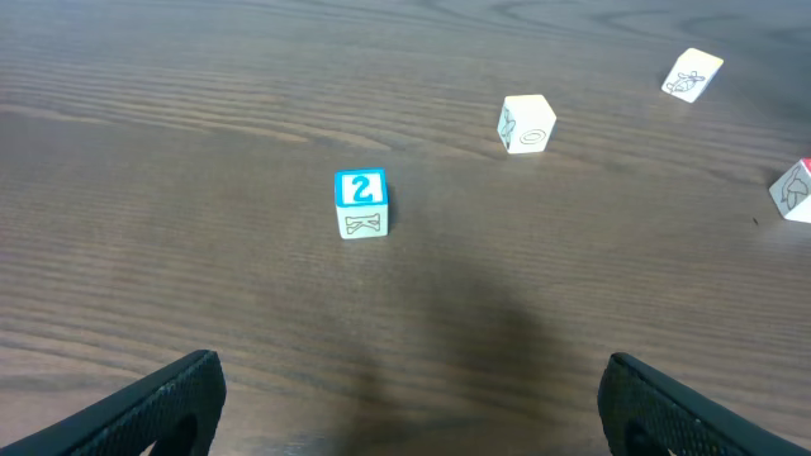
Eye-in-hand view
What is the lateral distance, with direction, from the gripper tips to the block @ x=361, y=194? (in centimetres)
2.7 cm left.

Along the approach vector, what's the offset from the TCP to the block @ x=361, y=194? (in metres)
0.151 m.

